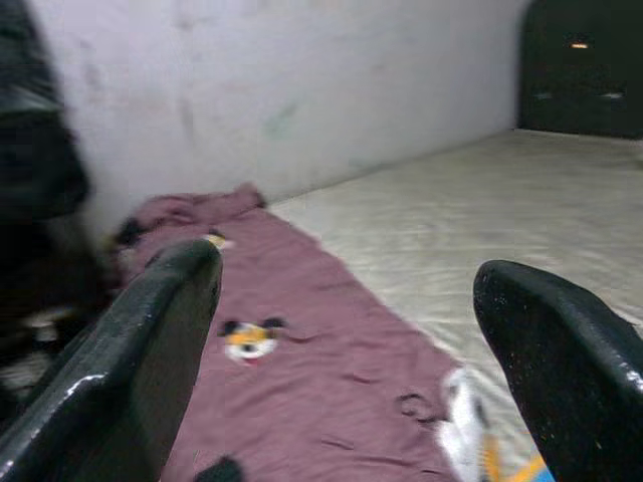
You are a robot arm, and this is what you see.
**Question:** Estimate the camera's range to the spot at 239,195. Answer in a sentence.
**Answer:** As far as I can tell, the spot at 239,195 is 128.4 cm from the camera.

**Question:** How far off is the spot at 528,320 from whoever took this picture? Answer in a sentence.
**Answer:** Measured from the camera, the spot at 528,320 is 7.9 cm away.

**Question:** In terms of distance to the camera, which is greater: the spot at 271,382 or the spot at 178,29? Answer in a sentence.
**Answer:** Comparing how far the spot at 271,382 and the spot at 178,29 are from the camera, the farther is the spot at 178,29.

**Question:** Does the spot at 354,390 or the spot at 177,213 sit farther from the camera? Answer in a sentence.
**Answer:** Comparing the spot at 177,213 and the spot at 354,390, the more distant object is the spot at 177,213.

